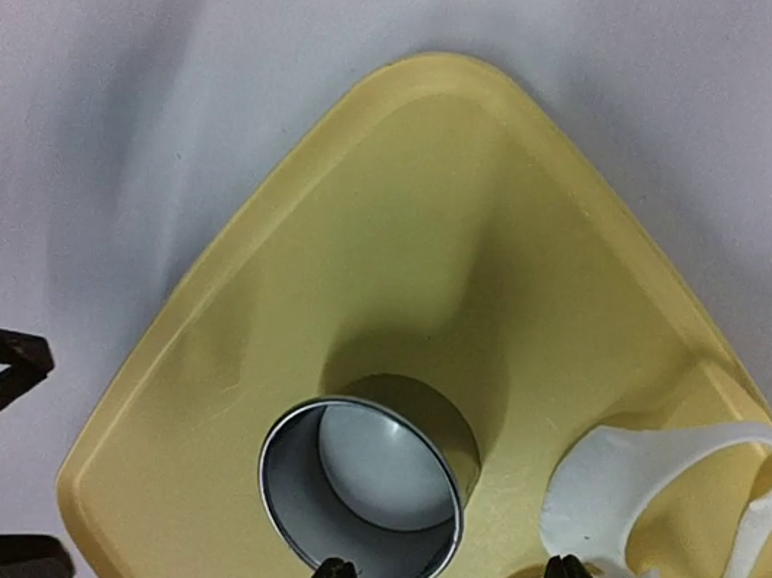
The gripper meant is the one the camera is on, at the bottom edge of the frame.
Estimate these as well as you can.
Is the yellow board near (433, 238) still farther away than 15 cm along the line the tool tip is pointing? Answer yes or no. no
